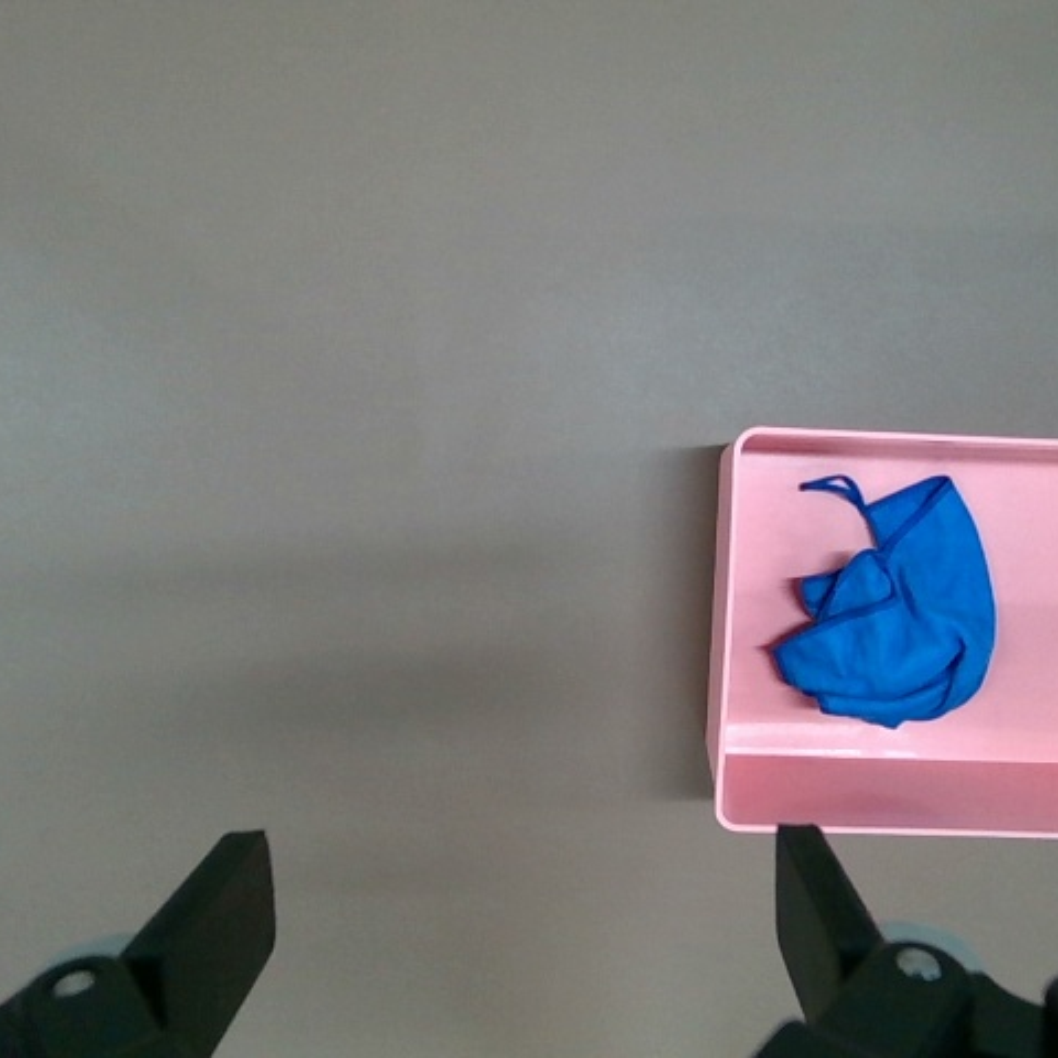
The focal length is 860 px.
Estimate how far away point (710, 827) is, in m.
0.62
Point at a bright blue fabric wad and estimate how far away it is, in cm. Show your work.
Pixel: (895, 649)
Edges: (883, 497), (883, 726)
Size in the image = 726 - 497 = 229 px
Actual size: about 15.6 cm
Depth = focal length * actual size / size in the image = 860 * 15.6 / 229 = 58.6 cm
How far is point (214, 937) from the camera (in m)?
0.13
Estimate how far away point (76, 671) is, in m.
0.61
